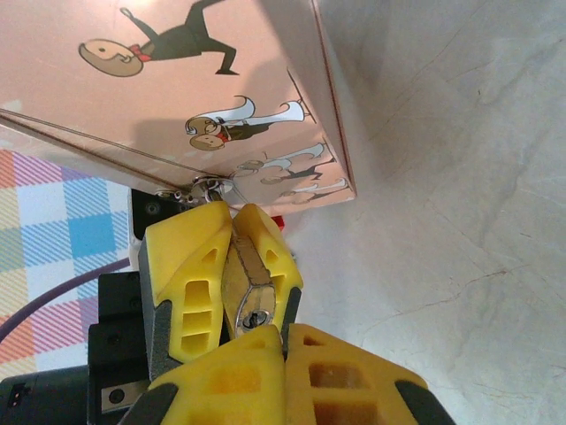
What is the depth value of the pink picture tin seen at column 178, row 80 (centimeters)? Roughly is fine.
roughly 9 cm
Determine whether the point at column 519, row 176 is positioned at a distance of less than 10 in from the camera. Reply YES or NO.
YES
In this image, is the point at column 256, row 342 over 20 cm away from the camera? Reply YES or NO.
NO
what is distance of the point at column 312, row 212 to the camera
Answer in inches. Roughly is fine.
roughly 14 in
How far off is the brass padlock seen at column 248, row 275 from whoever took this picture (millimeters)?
roughly 108 mm
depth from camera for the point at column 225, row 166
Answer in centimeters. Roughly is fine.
roughly 15 cm
